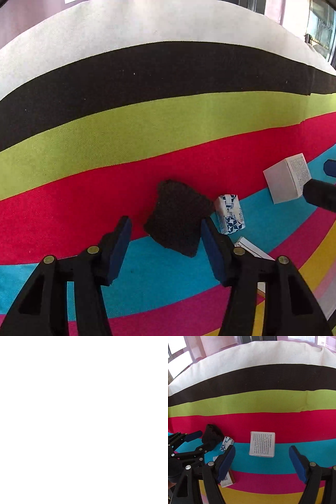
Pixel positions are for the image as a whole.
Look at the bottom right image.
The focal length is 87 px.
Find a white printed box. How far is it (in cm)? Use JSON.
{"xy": [262, 444], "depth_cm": 13.8}
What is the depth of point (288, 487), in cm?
12.6
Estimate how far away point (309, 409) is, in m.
0.147
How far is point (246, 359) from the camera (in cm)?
10.7
